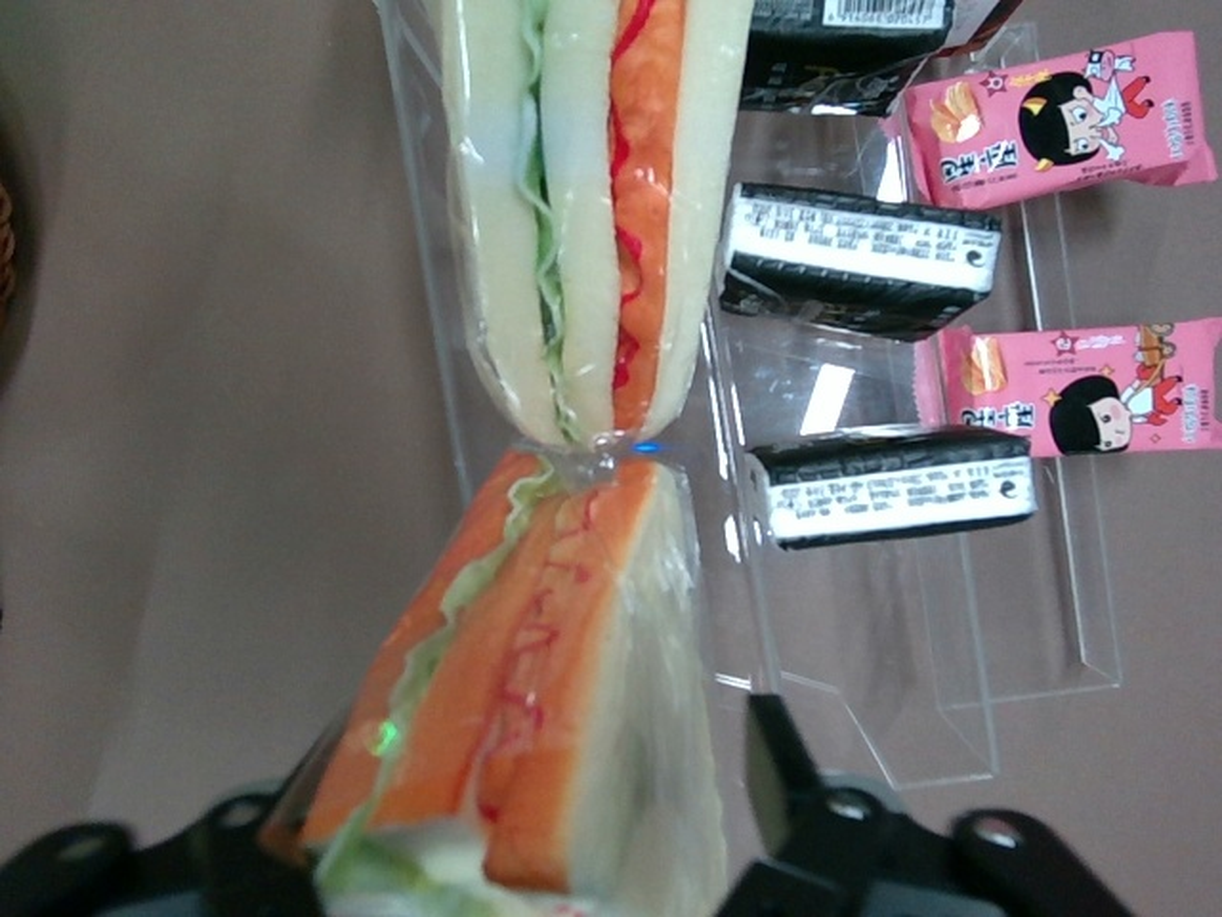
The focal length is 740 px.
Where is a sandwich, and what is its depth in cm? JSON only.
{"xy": [592, 109], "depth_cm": 13.1}
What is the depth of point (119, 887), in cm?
9.0
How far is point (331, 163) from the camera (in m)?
0.347
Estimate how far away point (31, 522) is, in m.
0.362
